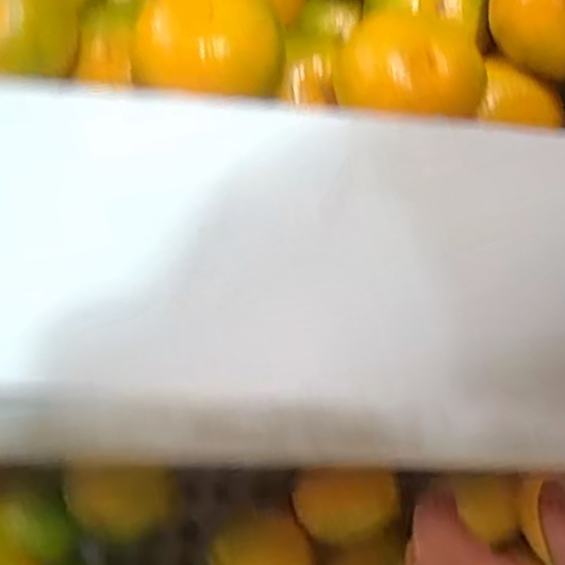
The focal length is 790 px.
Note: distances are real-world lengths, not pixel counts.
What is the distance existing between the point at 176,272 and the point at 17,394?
2.61 inches

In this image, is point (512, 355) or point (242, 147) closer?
point (512, 355)

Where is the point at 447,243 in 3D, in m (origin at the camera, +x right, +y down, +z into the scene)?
(0.062, -0.015, 0.294)

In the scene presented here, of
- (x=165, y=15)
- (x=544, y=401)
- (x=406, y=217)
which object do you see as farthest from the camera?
(x=165, y=15)

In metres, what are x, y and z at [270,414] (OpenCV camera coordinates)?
(-0.003, 0.042, 0.270)

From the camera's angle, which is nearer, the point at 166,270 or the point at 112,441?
the point at 112,441

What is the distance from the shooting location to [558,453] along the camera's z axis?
257mm

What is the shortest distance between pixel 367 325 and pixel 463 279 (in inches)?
1.56

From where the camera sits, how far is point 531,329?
27.8cm

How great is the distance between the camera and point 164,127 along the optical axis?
31.1 centimetres

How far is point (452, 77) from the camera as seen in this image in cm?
32.8

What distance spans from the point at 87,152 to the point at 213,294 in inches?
3.05

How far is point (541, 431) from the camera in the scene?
10.16 inches

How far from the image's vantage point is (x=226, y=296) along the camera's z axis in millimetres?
291

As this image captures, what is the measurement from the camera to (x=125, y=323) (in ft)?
0.948

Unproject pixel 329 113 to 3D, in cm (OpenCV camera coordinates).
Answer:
(1.8, -6.7, 30.6)

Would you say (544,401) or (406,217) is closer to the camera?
(544,401)

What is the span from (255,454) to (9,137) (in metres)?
0.156

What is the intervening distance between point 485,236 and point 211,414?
0.118m

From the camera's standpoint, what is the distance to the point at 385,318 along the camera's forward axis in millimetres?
283

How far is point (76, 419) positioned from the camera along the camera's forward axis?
27.1cm

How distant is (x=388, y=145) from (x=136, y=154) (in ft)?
0.325

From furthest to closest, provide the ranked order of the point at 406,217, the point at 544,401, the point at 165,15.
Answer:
the point at 165,15 > the point at 406,217 > the point at 544,401
